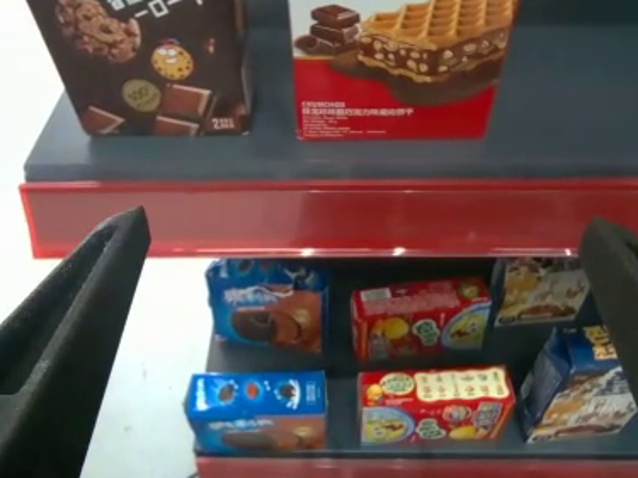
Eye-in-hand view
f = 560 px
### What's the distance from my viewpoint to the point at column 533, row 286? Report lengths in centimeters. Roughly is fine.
About 57 centimeters from the camera.

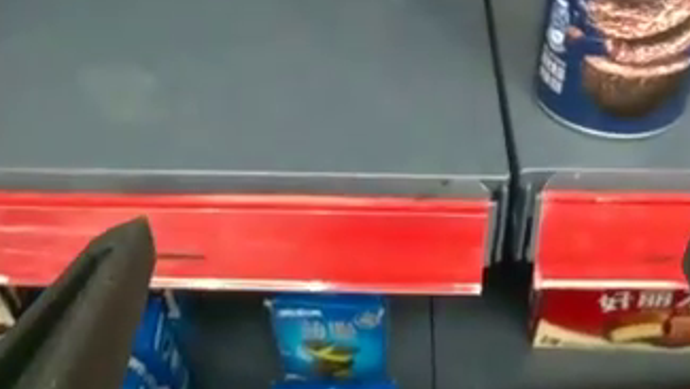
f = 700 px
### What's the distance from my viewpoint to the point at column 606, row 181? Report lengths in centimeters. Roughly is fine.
About 30 centimeters from the camera.

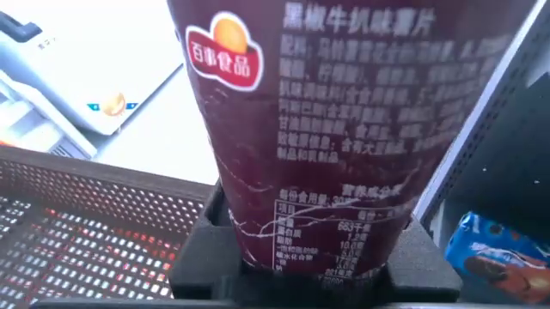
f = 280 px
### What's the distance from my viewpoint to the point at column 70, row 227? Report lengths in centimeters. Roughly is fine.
About 33 centimeters from the camera.

